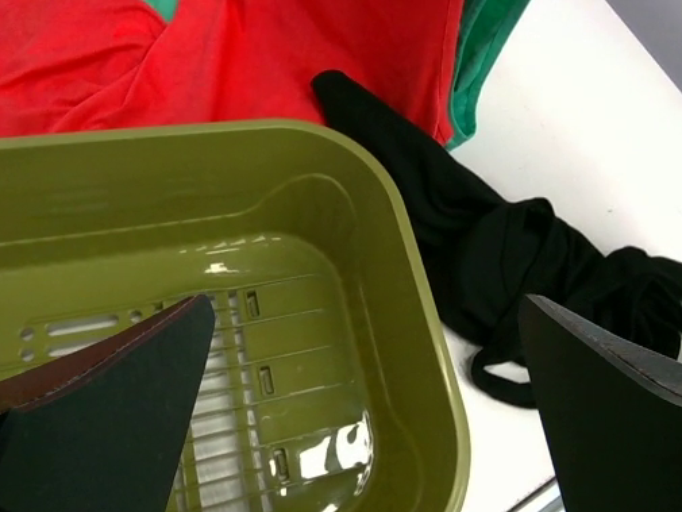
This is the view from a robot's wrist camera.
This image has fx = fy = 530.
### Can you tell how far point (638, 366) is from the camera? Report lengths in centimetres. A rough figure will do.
About 9 cm.

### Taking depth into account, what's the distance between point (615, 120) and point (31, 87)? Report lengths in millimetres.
About 628 mm.

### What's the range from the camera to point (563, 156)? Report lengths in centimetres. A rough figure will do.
About 59 cm.

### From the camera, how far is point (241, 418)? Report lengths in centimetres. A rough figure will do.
About 41 cm.

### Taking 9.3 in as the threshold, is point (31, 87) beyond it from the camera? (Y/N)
Y.

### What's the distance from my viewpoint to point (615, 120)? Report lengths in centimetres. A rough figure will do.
About 63 cm.

